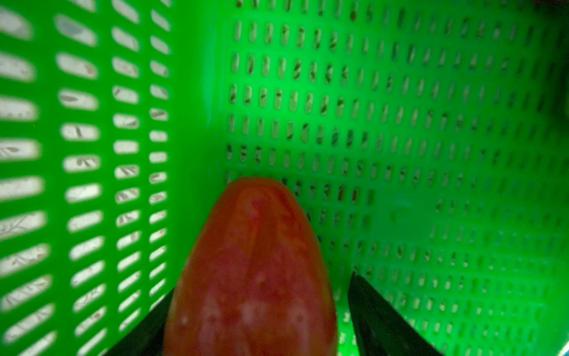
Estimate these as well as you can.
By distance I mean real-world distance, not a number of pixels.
From the spot at pixel x=199, y=29 to the spot at pixel x=329, y=318 it is 4 in.
From the spot at pixel x=416, y=97 to the spot at pixel x=474, y=60 it is 1 in.
From the spot at pixel x=190, y=118 to the spot at pixel x=459, y=249 it is 5 in.
The spot at pixel x=190, y=118 lies at roughly 3 in from the camera.
In this image, the depth of the spot at pixel x=416, y=97 is roughly 3 in.
The image puts the spot at pixel x=459, y=249 at a depth of 4 in.
In camera coordinates, the spot at pixel x=474, y=60 has a depth of 3 in.
The spot at pixel x=478, y=15 lies at roughly 3 in from the camera.
